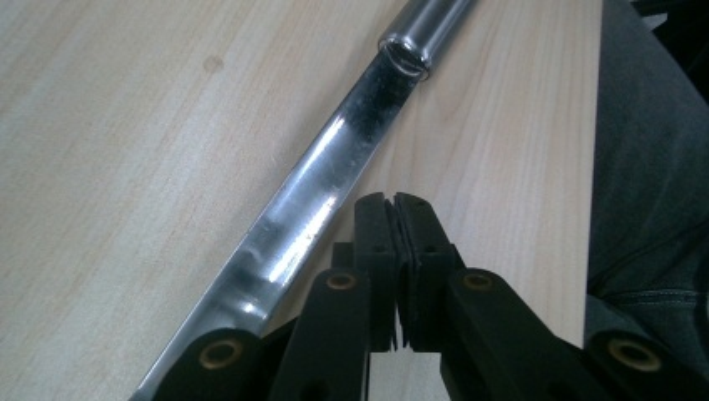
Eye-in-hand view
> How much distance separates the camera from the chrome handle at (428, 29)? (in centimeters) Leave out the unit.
12.9
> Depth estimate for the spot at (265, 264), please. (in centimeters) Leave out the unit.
8.6
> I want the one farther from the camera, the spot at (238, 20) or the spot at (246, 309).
spot at (238, 20)
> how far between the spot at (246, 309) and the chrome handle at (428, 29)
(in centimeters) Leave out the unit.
11.1
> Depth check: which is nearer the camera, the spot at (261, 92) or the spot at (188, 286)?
spot at (188, 286)
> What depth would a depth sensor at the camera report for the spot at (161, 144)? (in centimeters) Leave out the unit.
10.4
